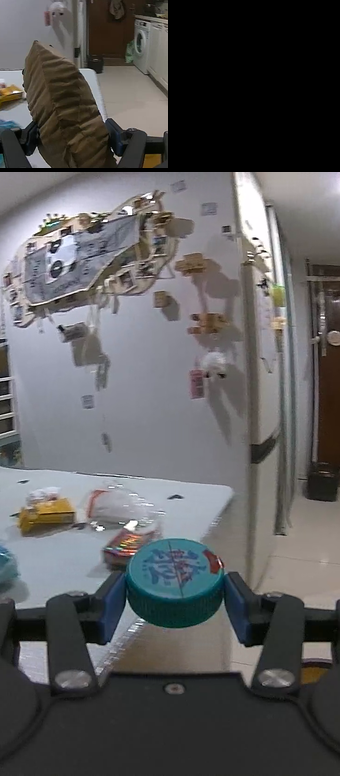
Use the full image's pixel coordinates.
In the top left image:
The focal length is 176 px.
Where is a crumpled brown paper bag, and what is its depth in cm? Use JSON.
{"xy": [65, 109], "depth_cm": 10.6}
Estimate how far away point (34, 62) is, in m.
0.122
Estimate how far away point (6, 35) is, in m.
1.169
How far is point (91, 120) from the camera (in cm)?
11.2
